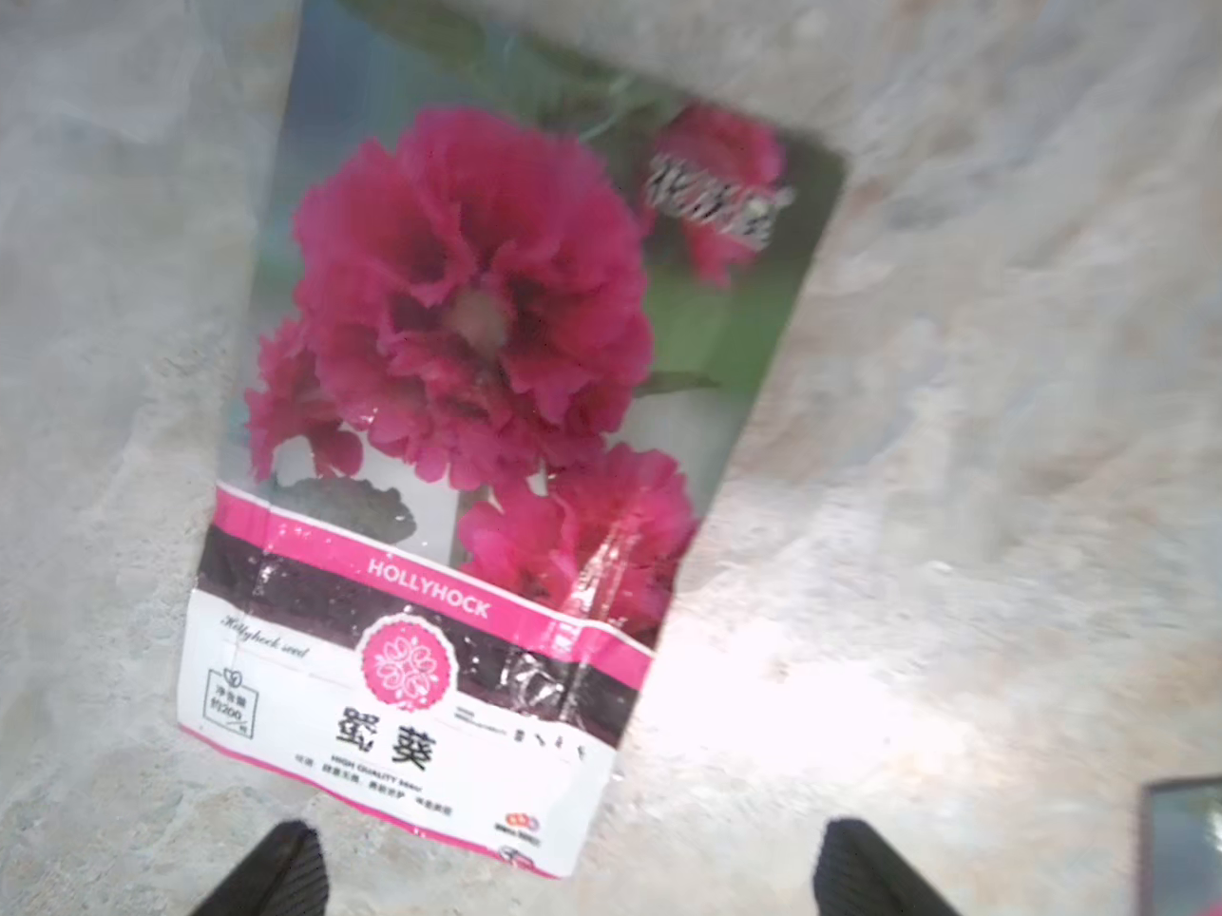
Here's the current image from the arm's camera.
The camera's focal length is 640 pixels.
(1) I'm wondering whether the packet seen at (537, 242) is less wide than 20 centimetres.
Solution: Yes.
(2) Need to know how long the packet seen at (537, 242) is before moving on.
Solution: around 17.8 centimetres
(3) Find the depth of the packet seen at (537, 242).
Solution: Roughly 13.6 centimetres.
